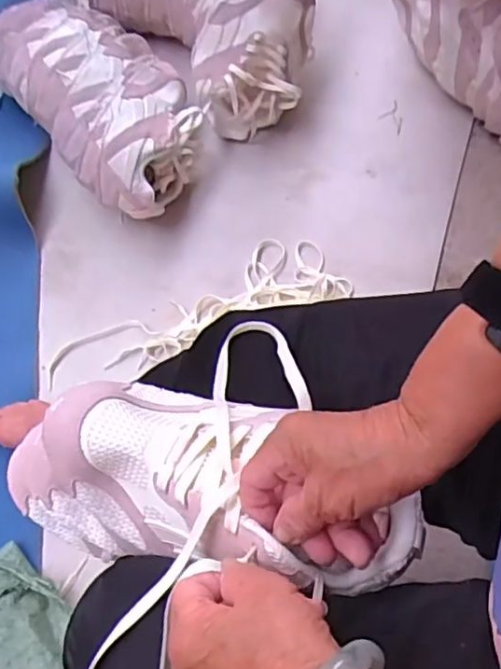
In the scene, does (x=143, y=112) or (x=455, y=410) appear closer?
(x=455, y=410)

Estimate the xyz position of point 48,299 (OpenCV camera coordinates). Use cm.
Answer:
(-27.4, -4.5, 87.8)

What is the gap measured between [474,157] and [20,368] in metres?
0.695

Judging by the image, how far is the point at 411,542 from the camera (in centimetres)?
35.7

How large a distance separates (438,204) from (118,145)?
1.442ft

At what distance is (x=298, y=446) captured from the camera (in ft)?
1.025

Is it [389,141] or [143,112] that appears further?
[389,141]

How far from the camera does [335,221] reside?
2.902ft

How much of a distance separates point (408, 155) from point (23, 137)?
549mm

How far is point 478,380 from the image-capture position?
0.279 metres

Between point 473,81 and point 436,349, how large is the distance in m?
0.693

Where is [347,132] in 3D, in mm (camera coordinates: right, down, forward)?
(144, -292, 946)

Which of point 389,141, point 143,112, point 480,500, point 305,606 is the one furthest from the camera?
point 389,141

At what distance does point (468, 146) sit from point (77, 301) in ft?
1.949

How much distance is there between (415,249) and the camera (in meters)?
0.873

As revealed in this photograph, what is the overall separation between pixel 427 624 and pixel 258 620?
12.2 centimetres

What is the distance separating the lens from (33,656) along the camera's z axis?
64.3 centimetres

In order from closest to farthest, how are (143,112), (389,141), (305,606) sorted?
(305,606)
(143,112)
(389,141)

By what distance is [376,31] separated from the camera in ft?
3.139

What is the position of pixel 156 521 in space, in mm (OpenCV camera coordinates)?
(-58, 115, 379)

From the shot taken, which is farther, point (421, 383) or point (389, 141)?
point (389, 141)

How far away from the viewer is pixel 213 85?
86.5 cm

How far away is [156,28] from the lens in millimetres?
989
